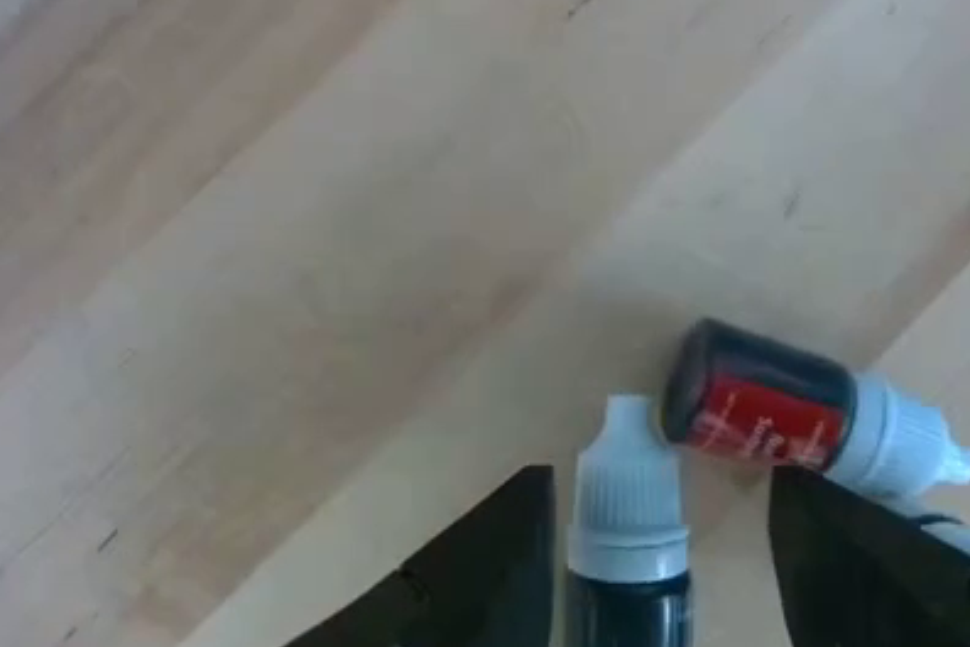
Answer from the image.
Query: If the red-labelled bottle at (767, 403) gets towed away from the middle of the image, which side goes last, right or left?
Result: Left
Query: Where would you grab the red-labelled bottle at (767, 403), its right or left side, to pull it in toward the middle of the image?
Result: Left
